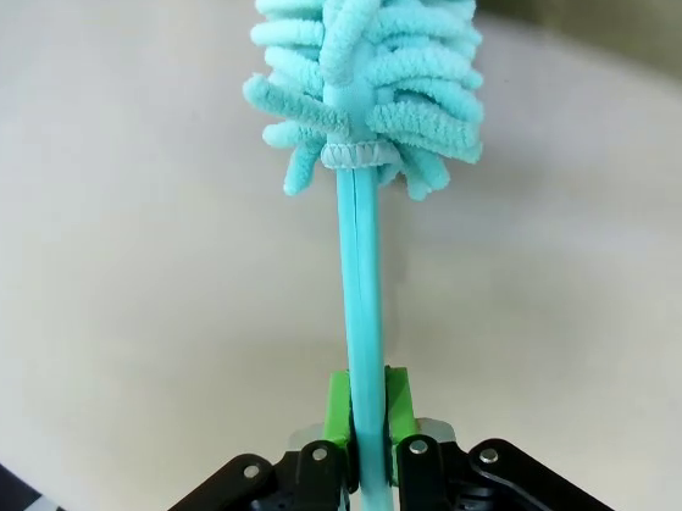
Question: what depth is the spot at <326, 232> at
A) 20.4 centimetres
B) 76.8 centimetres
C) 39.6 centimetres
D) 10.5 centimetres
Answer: A

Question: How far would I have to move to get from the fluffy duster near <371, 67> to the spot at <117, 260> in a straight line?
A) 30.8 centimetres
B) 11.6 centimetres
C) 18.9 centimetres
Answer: C

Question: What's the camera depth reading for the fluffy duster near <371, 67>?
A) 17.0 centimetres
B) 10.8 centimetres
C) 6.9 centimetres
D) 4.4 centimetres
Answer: B

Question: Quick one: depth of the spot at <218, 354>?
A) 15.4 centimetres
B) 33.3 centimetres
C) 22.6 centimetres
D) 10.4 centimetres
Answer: C

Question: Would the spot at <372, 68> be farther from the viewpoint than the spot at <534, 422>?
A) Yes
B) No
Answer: B

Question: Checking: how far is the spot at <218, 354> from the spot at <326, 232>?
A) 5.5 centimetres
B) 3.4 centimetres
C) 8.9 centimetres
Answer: C

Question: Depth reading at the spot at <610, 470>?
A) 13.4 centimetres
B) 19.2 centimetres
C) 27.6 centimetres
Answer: B

